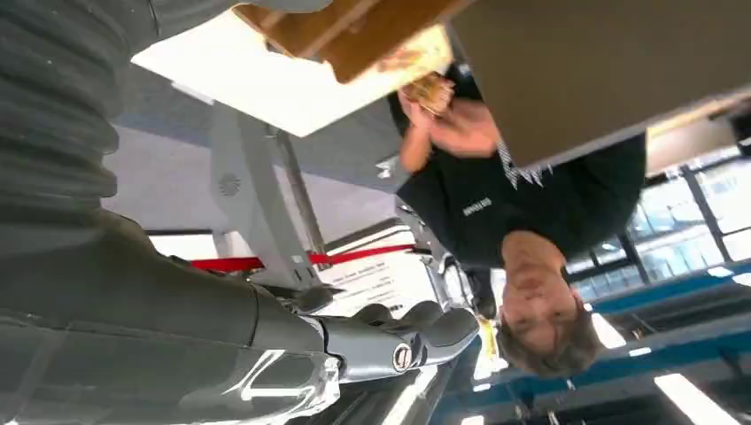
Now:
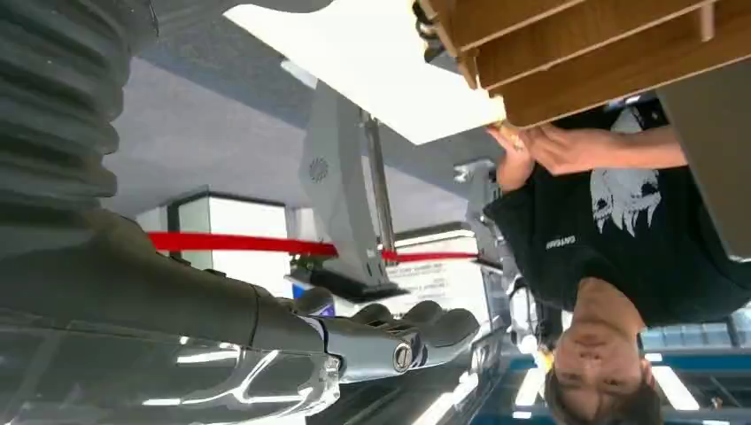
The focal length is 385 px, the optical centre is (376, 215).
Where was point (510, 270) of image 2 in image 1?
[438, 251]
